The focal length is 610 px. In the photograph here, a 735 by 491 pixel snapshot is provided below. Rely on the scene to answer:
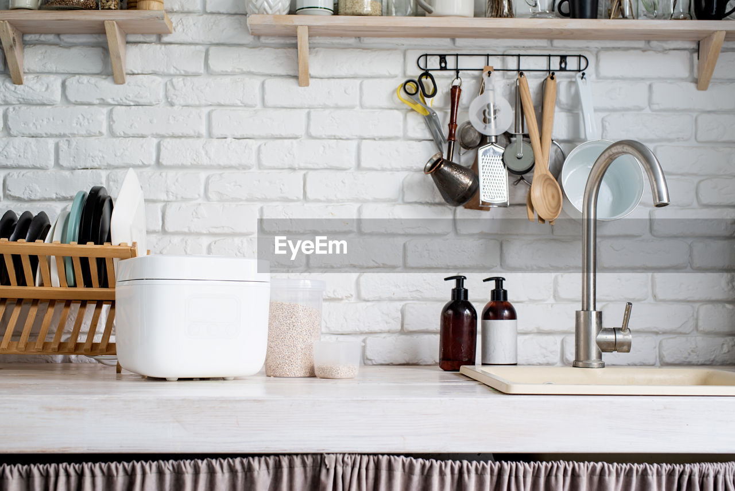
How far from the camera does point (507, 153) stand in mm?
1490

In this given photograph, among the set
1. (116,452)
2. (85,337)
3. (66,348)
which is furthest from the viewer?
(85,337)

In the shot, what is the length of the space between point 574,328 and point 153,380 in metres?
0.97

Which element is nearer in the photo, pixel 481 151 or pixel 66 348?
pixel 66 348

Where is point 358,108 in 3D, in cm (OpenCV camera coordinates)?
(-2, -34, 152)

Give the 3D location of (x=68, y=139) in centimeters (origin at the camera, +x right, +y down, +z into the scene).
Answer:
(-73, -26, 148)

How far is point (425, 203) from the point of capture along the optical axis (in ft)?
4.96

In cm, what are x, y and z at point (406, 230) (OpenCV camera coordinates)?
(10, -4, 150)

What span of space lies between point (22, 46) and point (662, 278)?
1.68m

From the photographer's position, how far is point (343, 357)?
3.71ft

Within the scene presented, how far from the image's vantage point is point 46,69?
1.49 metres

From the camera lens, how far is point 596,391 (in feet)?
3.07

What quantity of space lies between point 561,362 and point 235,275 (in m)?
0.86

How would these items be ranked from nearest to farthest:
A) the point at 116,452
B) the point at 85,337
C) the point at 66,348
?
1. the point at 116,452
2. the point at 66,348
3. the point at 85,337

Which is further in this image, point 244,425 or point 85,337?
point 85,337

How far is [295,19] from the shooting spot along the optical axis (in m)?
1.39

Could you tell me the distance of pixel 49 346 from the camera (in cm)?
122

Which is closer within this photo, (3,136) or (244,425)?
(244,425)

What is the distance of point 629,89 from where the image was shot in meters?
1.55

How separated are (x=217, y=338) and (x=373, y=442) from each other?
0.34 metres

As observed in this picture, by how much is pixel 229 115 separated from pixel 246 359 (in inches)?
26.8

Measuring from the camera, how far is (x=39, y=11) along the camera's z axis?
4.55ft

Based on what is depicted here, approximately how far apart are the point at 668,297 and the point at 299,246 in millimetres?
932
